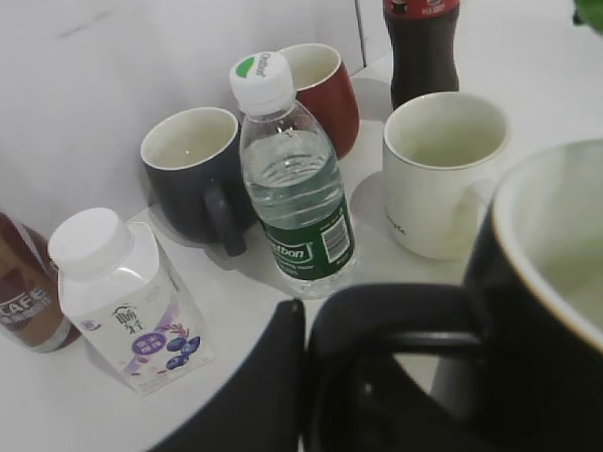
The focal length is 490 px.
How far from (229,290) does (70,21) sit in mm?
226

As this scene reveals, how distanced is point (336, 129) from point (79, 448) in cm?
30.1

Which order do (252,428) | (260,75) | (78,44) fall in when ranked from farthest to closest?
(78,44)
(260,75)
(252,428)

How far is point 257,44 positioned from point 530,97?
0.847 ft

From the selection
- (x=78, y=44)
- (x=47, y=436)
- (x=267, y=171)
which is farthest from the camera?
(x=78, y=44)

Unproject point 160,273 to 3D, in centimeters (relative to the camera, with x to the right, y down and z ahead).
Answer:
(-8.0, 2.7, 28.3)

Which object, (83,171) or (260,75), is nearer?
(260,75)

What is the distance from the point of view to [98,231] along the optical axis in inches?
10.64

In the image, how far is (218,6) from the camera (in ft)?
1.379

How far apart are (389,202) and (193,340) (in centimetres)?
16.3

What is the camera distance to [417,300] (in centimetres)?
8.7

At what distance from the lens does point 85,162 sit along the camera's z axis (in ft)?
1.357

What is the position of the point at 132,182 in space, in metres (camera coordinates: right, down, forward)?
(-0.153, -0.040, 0.449)

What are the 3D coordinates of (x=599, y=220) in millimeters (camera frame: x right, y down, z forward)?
(65, -1, 108)

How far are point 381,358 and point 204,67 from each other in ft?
1.313

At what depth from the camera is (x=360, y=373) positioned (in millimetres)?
85

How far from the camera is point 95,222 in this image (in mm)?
276

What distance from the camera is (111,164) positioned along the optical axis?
42.8cm

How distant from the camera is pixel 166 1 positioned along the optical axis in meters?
0.390

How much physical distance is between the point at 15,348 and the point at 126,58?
0.779 feet

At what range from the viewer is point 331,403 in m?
0.088

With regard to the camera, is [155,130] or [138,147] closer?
[155,130]
